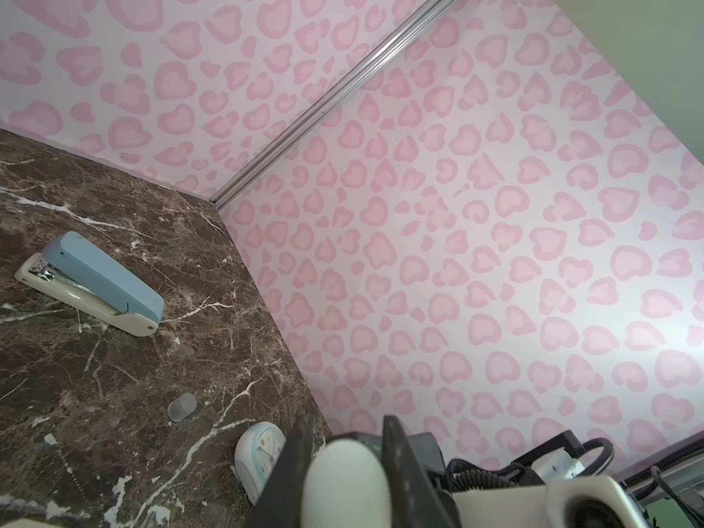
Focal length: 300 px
I need the actual distance from the white printed glue stick at (346,484) to the blue-and-cream stapler at (98,283), not the on-screen one. Answer in meters. Round it. Format: JSON
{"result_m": 0.41}
Which one is closer to the lens, the blue-and-cream stapler at (98,283) or the small round clock at (258,456), in this image? Format: JSON
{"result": "blue-and-cream stapler"}
closer to camera: the white printed glue stick at (346,484) or the point at (7,492)? Format: JSON
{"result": "white printed glue stick at (346,484)"}
the depth at the point at (529,239)? Answer in meters. Round it. Format: JSON
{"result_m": 0.67}
I need to know if the point at (287,196) is closer than 0.5 metres to the camera. Format: JSON
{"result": false}
Does the camera see the point at (495,433) at a greater distance than the point at (26,457)? Format: JSON
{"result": true}
From this vantage point, how far off is the point at (524,253)? Answer in meters. Round it. Format: JSON
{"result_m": 0.67}
dist the small round clock at (258,456) to the point at (529,239)? Answer in meters. Round it. Format: JSON
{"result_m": 0.67}
